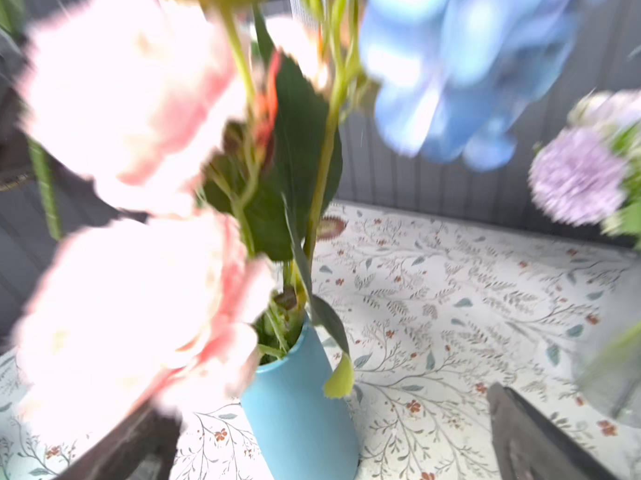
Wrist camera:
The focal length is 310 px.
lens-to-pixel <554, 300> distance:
473 millimeters
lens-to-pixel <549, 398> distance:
373 millimeters
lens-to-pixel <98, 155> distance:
96 millimeters
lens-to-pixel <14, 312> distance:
664 millimeters
